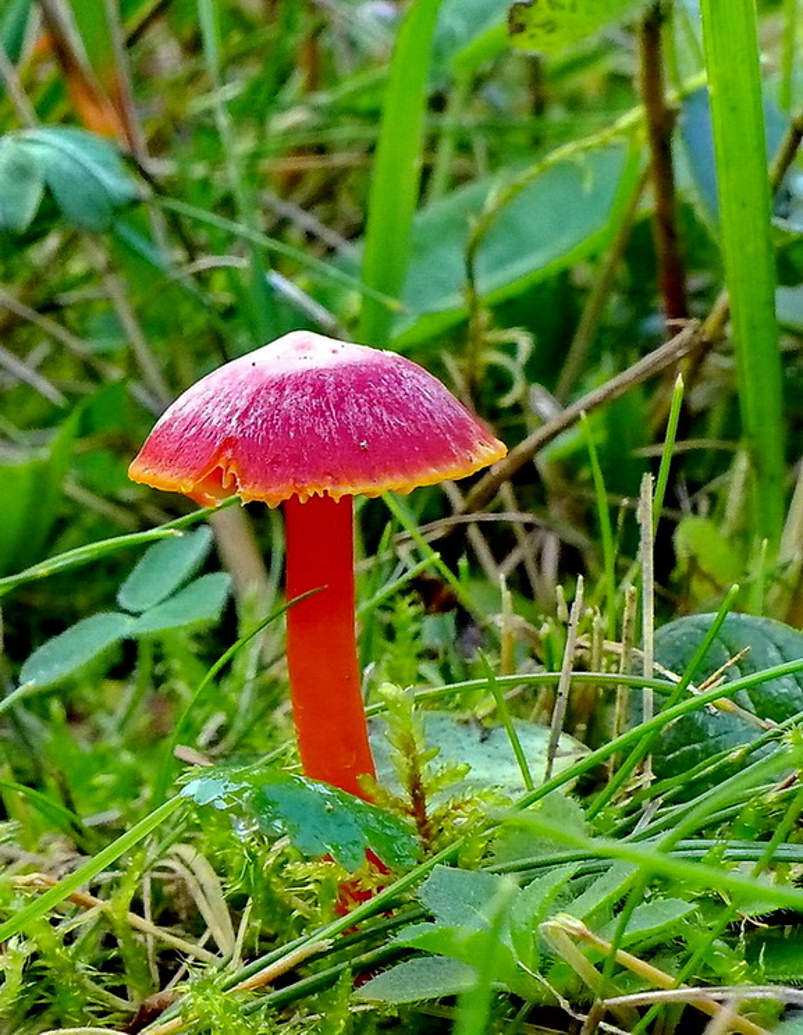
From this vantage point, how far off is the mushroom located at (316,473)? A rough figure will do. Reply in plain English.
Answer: The depth is 13 cm.
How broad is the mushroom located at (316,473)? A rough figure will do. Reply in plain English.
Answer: It measures about 3 cm.
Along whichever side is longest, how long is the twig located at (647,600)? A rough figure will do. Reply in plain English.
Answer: It's about 3 cm long.
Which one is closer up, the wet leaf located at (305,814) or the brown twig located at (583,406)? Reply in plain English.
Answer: The closer one is the wet leaf.
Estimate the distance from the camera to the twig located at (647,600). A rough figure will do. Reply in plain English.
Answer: Depth: 15 cm.
